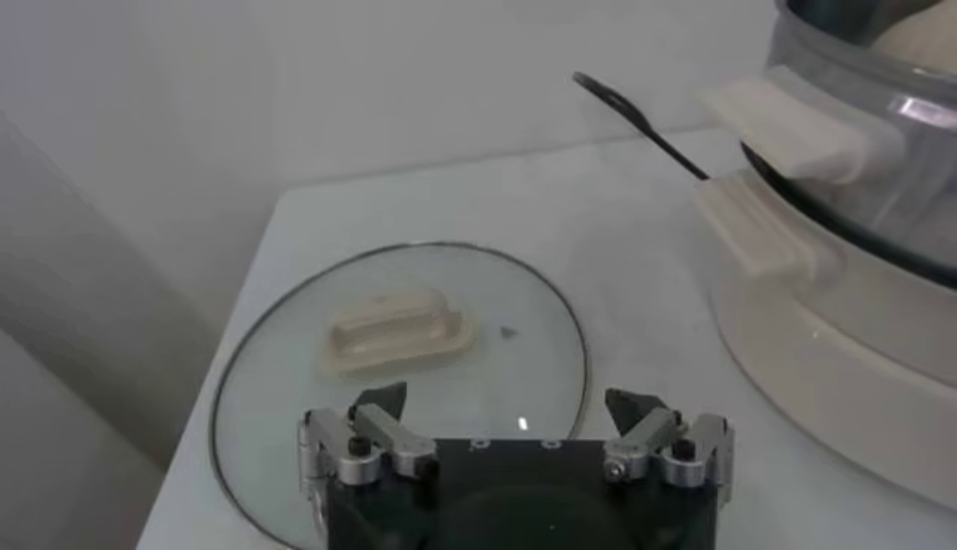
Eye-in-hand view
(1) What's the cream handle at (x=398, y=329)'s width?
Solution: about 4.5 centimeters
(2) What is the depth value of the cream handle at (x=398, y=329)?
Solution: about 33.9 centimeters
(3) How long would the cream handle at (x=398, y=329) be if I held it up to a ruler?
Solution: about 9.8 centimeters
